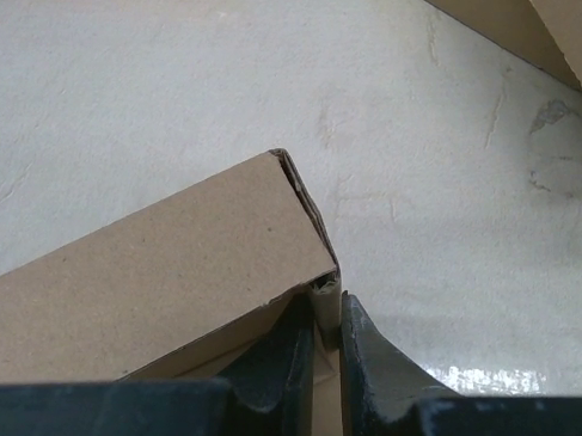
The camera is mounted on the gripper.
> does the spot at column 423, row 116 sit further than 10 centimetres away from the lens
Yes
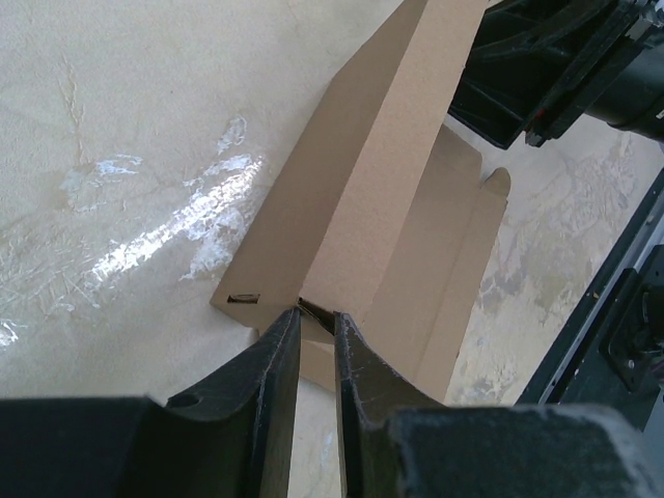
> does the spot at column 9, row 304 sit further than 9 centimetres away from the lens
Yes
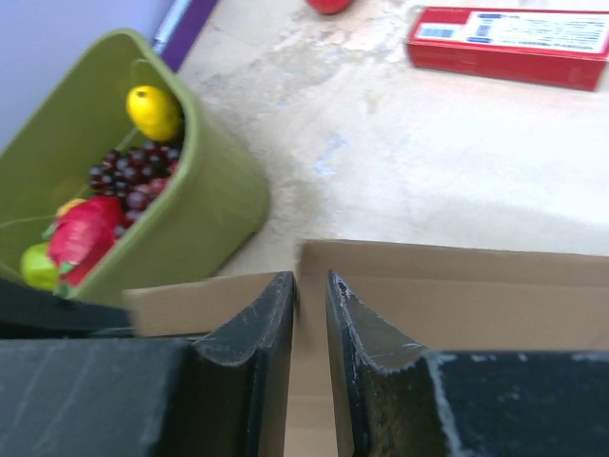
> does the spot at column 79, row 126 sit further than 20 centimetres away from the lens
Yes
